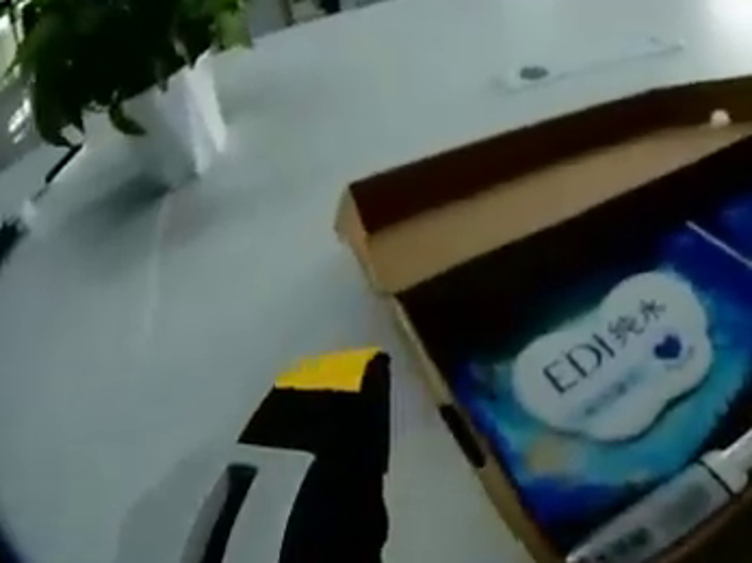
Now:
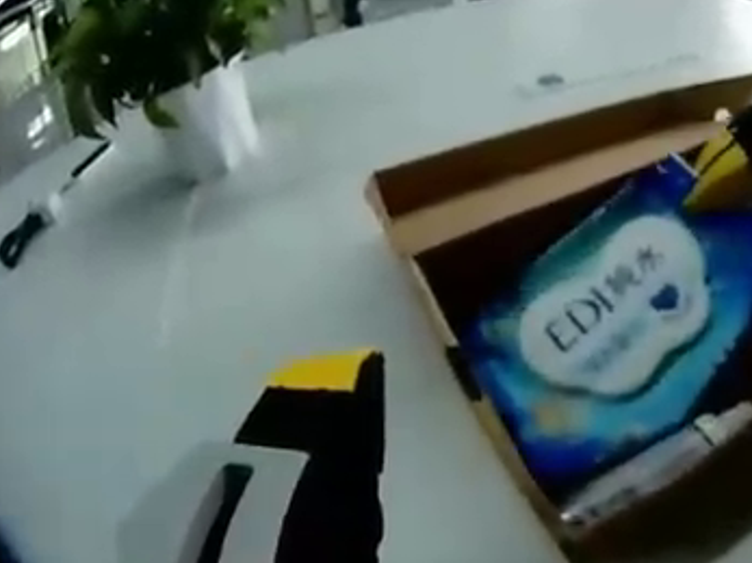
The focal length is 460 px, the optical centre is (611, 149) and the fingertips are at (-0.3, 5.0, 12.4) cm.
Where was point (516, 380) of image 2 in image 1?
[511, 421]
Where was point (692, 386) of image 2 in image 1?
[695, 435]
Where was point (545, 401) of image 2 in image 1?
[542, 444]
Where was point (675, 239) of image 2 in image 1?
[676, 291]
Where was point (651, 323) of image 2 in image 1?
[653, 371]
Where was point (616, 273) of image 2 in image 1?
[618, 322]
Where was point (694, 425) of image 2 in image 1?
[699, 463]
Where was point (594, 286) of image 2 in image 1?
[596, 333]
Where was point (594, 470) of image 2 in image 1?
[597, 517]
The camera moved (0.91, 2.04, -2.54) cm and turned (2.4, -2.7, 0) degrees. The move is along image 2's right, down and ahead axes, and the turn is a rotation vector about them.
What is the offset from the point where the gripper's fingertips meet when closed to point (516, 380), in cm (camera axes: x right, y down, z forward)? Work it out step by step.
In image 1: (511, 421)
Lens distortion: too large to triangulate
Depth by eye ≈ 20.9 cm
Right of the camera ≈ -4.8 cm
Down from the camera ≈ 11.7 cm
Offset = (right, down, depth) - fingertips = (-4.8, 11.7, 20.9) - (-0.3, 5.0, 12.4) = (-4.5, 6.7, 8.5) cm
Between the fingers? no
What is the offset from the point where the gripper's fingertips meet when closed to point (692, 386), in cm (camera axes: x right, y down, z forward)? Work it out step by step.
In image 1: (695, 435)
Lens distortion: too large to triangulate
Depth by eye ≈ 20.8 cm
Right of the camera ≈ 4.1 cm
Down from the camera ≈ 12.0 cm
Offset = (right, down, depth) - fingertips = (4.1, 12.0, 20.8) - (-0.3, 5.0, 12.4) = (4.4, 7.0, 8.4) cm
Between the fingers? no
